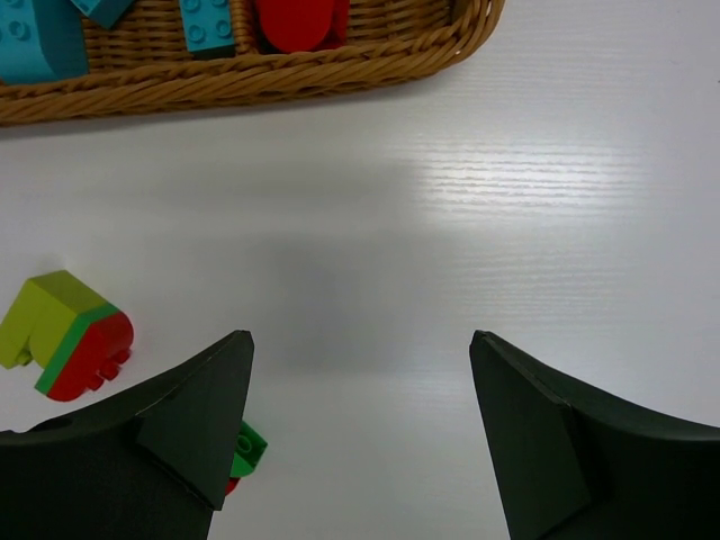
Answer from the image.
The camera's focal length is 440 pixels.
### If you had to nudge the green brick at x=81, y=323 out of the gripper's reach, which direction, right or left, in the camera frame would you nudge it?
left

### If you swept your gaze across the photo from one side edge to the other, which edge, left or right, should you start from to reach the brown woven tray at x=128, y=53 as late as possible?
right

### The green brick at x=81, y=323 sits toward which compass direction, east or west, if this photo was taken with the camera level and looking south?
east

